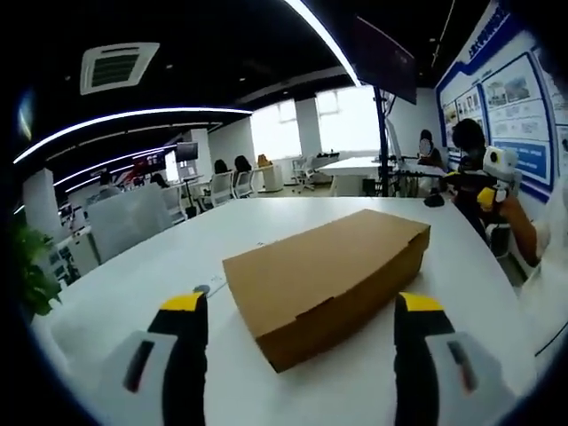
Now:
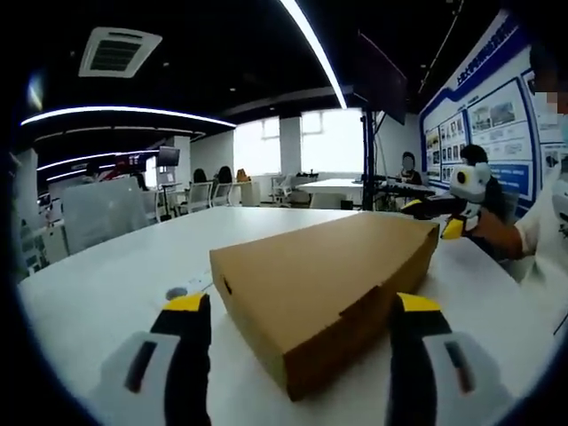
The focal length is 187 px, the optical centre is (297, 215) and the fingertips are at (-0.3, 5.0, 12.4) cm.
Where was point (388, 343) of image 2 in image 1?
[376, 332]
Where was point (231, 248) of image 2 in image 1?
[238, 257]
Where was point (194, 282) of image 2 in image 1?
[216, 280]
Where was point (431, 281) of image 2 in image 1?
[422, 277]
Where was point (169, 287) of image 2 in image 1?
[194, 285]
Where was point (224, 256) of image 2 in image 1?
[233, 265]
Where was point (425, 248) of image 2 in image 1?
[411, 249]
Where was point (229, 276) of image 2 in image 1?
[233, 284]
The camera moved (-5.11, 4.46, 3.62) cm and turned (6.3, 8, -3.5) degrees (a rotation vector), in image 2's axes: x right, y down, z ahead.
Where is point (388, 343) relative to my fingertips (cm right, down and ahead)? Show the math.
In image 1: (376, 332)
Lens distortion: too large to triangulate
Estimated depth ≈ 14.5 cm
Right of the camera ≈ 9.5 cm
Down from the camera ≈ 13.5 cm
Offset = (right, down, depth) - fingertips = (9.5, 13.5, 14.5) - (-0.3, 5.0, 12.4) = (9.8, 8.5, 2.1) cm
Would closing now pinch that exact spot? no
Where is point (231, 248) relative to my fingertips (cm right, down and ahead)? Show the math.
In image 1: (238, 257)
Lens distortion: small
With the camera's turn undone = (238, 257) rotated by (-6.3, -8, 3.5) degrees = (202, 278)
Shift in y = 278 - 248 = 30 px
Pixels from centre = 278 - 215 = 63 px
Depth = (focal length × move down - pixels from centre × move ahead) / shift = (187 × 4.46 - 63 × 3.62) / 30 = (834.02 - 228.06) / 30 = 605.96 / 30 = 20.2 cm
Right of the camera ≈ -7.6 cm
Down from the camera ≈ 3.8 cm
Offset = (right, down, depth) - fingertips = (-7.6, 3.8, 20.2) - (-0.3, 5.0, 12.4) = (-7.3, -1.2, 7.8) cm
Would closing now pinch that exact spot? no
